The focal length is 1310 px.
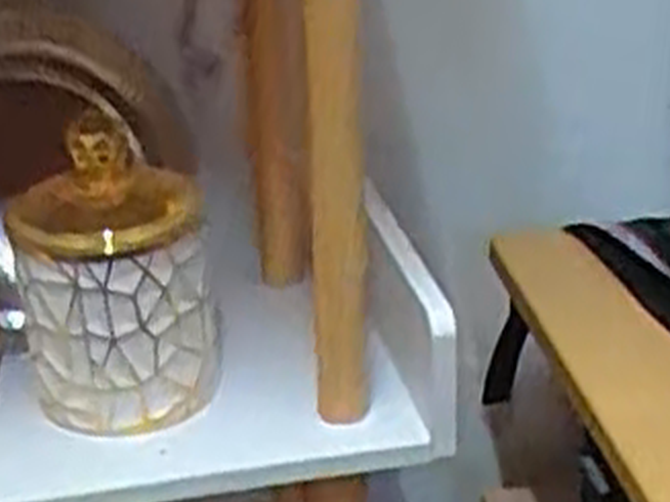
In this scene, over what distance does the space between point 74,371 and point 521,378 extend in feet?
1.228

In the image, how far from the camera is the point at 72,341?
682 mm

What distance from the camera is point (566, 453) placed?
0.993 metres

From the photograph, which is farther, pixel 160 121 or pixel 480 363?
pixel 480 363

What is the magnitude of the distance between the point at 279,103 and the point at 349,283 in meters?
0.108

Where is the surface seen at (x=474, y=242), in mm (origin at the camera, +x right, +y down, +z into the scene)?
(99, -6, 940)

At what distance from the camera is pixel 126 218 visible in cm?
69.6

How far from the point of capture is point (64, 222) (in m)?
0.687

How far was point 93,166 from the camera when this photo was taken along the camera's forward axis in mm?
684

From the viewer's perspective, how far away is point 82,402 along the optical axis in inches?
27.07

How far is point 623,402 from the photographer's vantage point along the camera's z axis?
710mm

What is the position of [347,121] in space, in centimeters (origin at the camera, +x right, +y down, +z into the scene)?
(0.6, -6.5, 65.5)

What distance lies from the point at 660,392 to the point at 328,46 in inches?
10.35

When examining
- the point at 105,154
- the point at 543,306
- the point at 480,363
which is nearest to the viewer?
the point at 105,154

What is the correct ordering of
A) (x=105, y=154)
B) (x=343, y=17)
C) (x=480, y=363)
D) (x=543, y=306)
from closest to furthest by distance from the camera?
(x=343, y=17)
(x=105, y=154)
(x=543, y=306)
(x=480, y=363)

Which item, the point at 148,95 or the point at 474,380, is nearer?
the point at 148,95

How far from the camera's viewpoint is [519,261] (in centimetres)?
88.1

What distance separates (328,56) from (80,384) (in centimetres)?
21.7

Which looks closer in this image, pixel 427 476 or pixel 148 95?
pixel 148 95

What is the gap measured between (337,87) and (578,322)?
25.3 centimetres

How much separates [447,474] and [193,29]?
1.393 feet

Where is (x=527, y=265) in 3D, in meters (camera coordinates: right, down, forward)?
(0.128, 0.010, 0.875)

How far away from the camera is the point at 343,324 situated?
0.725 m
